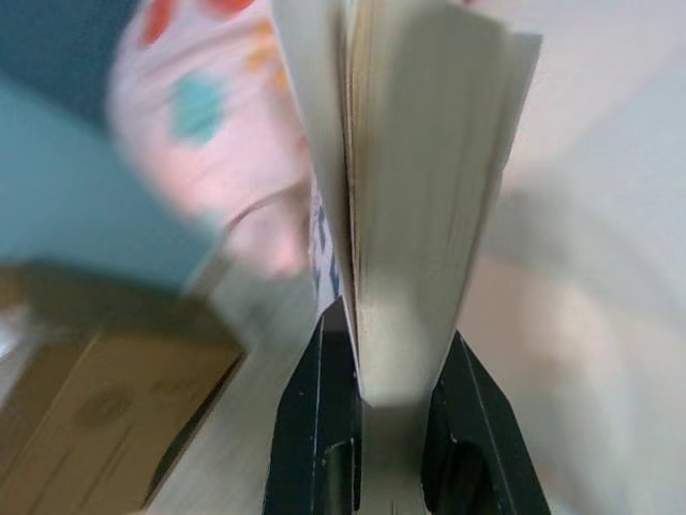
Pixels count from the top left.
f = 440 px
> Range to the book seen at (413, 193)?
60 mm
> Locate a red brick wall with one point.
This photo doesn't show any red brick wall.
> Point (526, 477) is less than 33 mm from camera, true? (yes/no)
No
